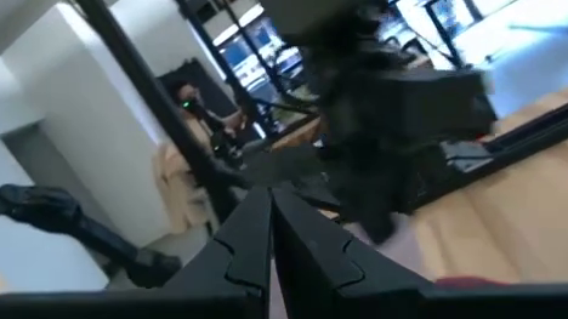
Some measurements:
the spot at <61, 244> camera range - 3.95 m
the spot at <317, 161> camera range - 0.25 m
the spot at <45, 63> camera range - 4.12 m
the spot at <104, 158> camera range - 4.39 m
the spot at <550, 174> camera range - 0.61 m
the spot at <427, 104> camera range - 0.24 m
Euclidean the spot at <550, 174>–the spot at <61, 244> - 4.38 m
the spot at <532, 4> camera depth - 4.09 m
